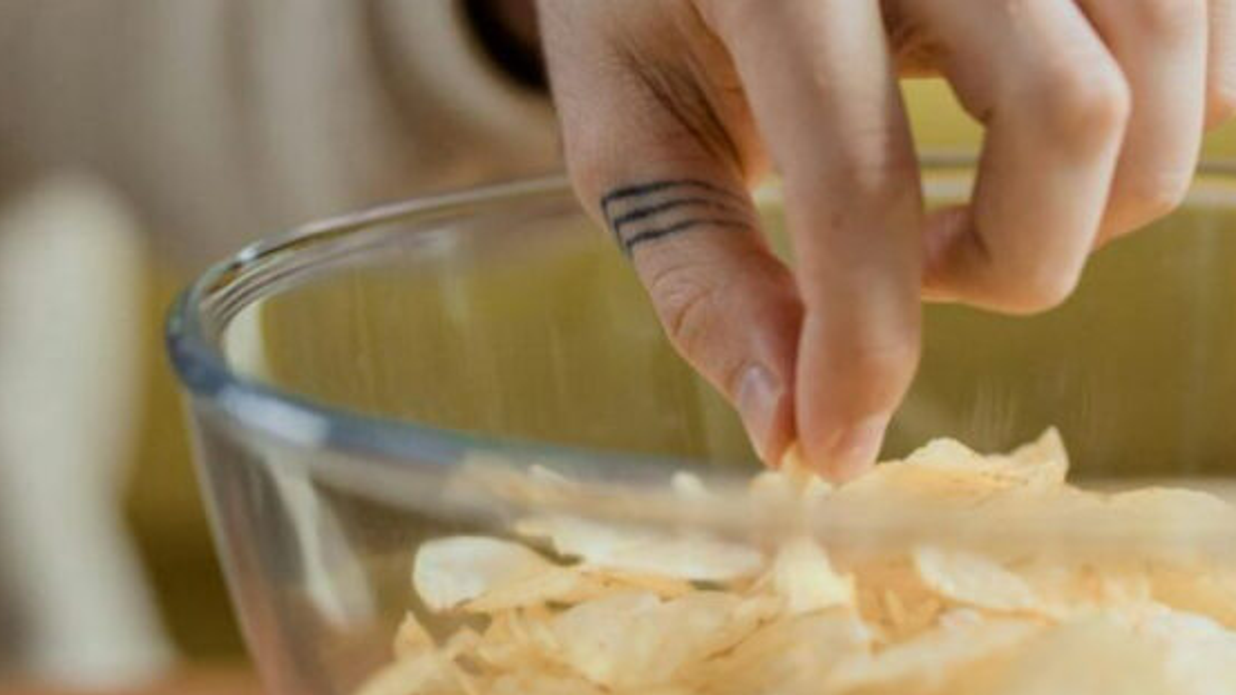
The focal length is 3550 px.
Tell me how far into the scene the potato chip near [644, 550] sits, measured from the camera. (Unit: cm)
60.3 cm
